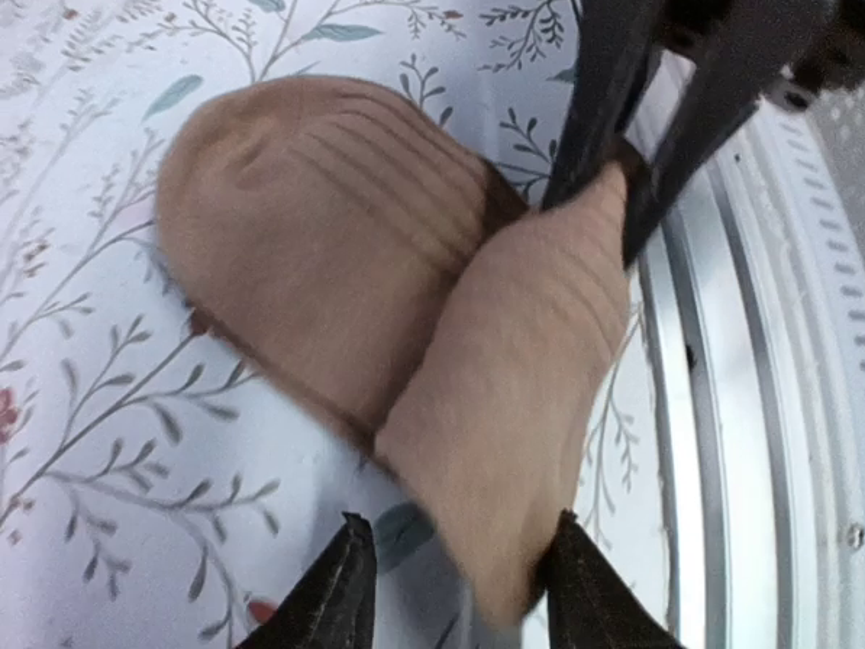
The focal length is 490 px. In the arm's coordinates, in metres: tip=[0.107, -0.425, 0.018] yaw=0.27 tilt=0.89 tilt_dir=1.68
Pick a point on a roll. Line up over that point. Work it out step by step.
Roll: pixel (507, 388)
Going straight down, the gripper lands at: (460, 544)
Gap right in the picture: about 0.002 m
Gap up in the picture: about 0.027 m
Picture right, in the arm's axes = (cos(yaw), sin(yaw)) = (cos(0.27), sin(0.27)) = (0.964, 0.267)
Picture up, in the arm's axes = (-sin(yaw), cos(yaw)) = (-0.267, 0.964)
Move = gap right * picture right + gap up * picture up = 0.002 * (0.964, 0.267) + 0.027 * (-0.267, 0.964) = (-0.005, 0.027) m
Target = tip + move = (0.107, -0.425) + (-0.005, 0.027) = (0.102, -0.398) m
Distance to move = sqrt((-0.005)^2 + 0.027^2) = 0.027 m
Lined up already (within 0.02 m)? 0.027 >= 0.02, so no
